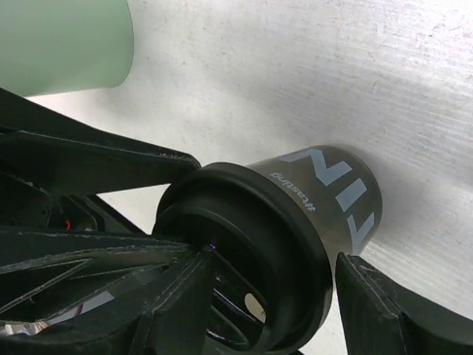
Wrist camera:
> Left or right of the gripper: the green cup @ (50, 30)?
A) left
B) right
A
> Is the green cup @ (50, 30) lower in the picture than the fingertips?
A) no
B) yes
A
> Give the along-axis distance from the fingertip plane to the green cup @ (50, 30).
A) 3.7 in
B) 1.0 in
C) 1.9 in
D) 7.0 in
D
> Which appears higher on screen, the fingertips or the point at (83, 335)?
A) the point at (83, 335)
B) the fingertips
B
